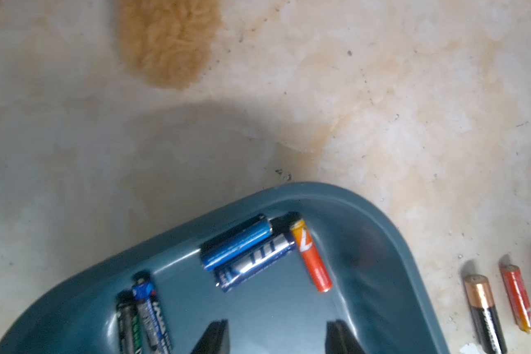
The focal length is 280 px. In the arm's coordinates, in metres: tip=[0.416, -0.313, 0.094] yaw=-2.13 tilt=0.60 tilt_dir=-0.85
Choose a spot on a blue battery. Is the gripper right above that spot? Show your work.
Blue battery: at (232, 273)
Going straight down, the gripper lands at: (262, 280)
Gap right in the picture: about -0.018 m
Gap up in the picture: about 0.008 m
Picture right, in the arm's axes = (cos(yaw), sin(yaw)) = (cos(-2.13), sin(-2.13)) = (-0.531, -0.848)
Picture up, in the arm's axes = (-sin(yaw), cos(yaw)) = (0.848, -0.531)
Move = gap right * picture right + gap up * picture up = -0.018 * (-0.531, -0.848) + 0.008 * (0.848, -0.531) = (0.016, 0.011) m
New position = tip + move = (0.416, -0.313) + (0.016, 0.011) = (0.432, -0.302) m
Distance to move = sqrt(0.016^2 + 0.011^2) = 0.019 m
Lined up (within 0.02 m)? 0.019 < 0.02, so yes
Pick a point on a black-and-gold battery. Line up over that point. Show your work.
Black-and-gold battery: at (476, 282)
Going straight down, the gripper lands at: (262, 280)
Gap right in the picture: about 0.143 m
Gap up in the picture: about -0.006 m
Picture right, in the arm's axes = (cos(yaw), sin(yaw)) = (cos(-2.13), sin(-2.13)) = (-0.531, -0.848)
Picture up, in the arm's axes = (-sin(yaw), cos(yaw)) = (0.848, -0.531)
Move = gap right * picture right + gap up * picture up = 0.143 * (-0.531, -0.848) + (-0.006) * (0.848, -0.531) = (-0.081, -0.118) m
New position = tip + move = (0.416, -0.313) + (-0.081, -0.118) = (0.335, -0.431) m
Distance to move = sqrt((-0.081)^2 + (-0.118)^2) = 0.143 m
Already lined up (within 0.02 m)? 0.143 >= 0.02, so no
